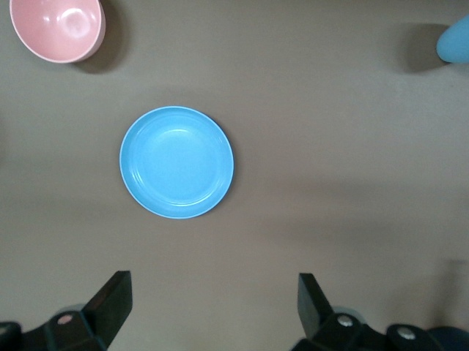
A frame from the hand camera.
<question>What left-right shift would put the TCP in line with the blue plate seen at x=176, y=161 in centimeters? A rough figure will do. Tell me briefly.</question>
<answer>Best guess: 9 cm left.</answer>
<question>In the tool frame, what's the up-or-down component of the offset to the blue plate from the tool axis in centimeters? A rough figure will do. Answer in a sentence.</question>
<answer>You need 5 cm up.</answer>
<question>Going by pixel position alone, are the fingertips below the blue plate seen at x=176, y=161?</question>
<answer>Yes.</answer>
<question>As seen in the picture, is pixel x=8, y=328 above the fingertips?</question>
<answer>No.</answer>
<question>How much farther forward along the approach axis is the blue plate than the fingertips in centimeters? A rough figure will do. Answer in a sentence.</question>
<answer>That'd be 36 cm.</answer>
